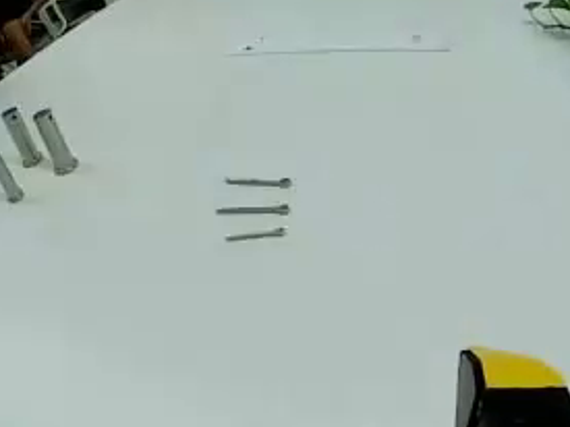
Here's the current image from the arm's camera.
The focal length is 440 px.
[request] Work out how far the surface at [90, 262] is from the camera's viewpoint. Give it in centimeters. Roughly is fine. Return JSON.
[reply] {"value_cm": 29}
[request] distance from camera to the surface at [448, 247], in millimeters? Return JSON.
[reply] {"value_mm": 268}
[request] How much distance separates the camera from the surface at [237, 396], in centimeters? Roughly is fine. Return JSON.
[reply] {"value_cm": 21}
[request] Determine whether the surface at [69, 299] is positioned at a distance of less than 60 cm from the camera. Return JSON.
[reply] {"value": true}
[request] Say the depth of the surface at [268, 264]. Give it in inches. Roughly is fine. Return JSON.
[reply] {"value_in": 11}
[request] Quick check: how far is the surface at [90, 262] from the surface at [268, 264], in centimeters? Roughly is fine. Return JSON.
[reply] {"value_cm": 13}
